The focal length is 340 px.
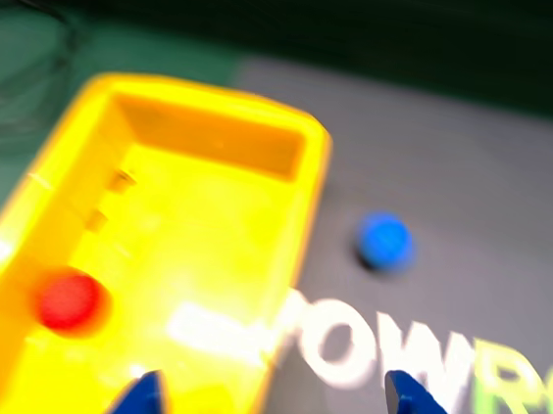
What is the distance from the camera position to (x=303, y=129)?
0.19 metres

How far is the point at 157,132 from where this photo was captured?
0.22 meters

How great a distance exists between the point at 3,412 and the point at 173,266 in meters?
0.11

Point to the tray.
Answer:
(286, 264)

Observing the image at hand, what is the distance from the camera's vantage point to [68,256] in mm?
204

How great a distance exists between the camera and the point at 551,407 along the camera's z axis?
0.578 feet

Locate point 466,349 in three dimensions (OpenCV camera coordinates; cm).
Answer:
(10.6, 8.0, 18.8)

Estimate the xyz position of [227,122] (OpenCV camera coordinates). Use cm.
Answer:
(-2.9, -5.0, 20.2)

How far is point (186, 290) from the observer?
0.20 metres

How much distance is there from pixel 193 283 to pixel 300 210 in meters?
0.08

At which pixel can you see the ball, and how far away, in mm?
(69, 299), 187 mm

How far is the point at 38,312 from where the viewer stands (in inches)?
7.36

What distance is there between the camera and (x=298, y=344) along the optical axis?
0.19m

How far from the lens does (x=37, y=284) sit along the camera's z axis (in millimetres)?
189

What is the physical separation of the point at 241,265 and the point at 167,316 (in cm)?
5.0

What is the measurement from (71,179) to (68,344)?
91 mm
